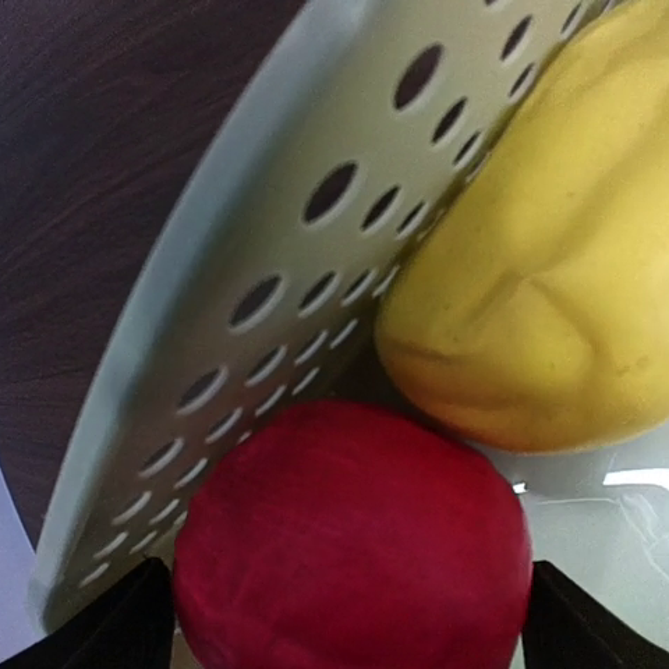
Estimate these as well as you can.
[request] To aim straight at the red fruit seen at (353, 540), how far up or down in the gripper frame should the gripper travel? Report lengths in cm.
[reply] Up 3.4 centimeters.
[request] Let me know the depth of the red fruit seen at (353, 540). Report lengths in cm.
[reply] 6.5 centimeters.
